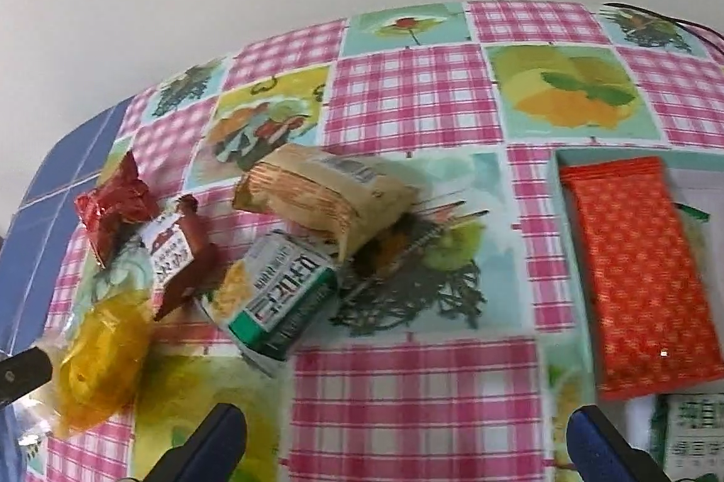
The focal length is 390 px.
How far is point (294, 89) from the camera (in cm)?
28.2
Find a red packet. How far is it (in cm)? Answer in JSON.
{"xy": [656, 333], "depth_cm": 13.6}
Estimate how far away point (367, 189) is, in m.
0.19
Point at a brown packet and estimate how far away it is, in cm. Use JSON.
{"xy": [331, 194], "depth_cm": 18.2}
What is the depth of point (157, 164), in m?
0.29
